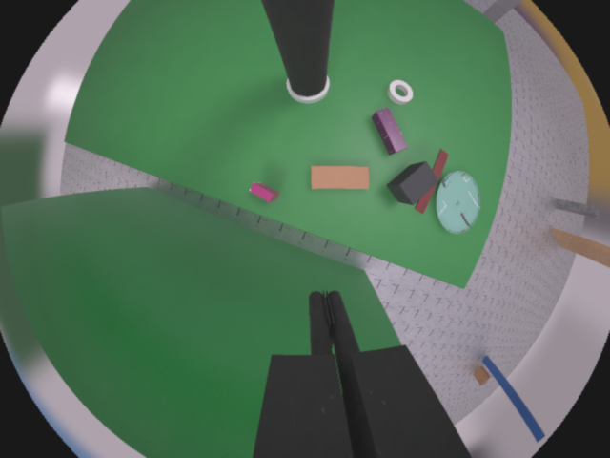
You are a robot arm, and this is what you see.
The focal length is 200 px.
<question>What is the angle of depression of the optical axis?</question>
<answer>78°.</answer>
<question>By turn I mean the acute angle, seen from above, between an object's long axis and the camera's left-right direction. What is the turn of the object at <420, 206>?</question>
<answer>64°.</answer>
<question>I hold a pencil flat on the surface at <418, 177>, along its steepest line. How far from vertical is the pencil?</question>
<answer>89°.</answer>
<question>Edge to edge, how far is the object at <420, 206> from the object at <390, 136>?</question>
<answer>9 cm.</answer>
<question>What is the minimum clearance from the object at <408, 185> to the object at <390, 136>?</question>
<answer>4 cm.</answer>
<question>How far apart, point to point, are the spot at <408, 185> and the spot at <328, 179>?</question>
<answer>15 cm.</answer>
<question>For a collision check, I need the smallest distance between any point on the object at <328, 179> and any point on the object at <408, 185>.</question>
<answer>4 cm.</answer>
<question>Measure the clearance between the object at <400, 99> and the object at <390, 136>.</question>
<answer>4 cm.</answer>
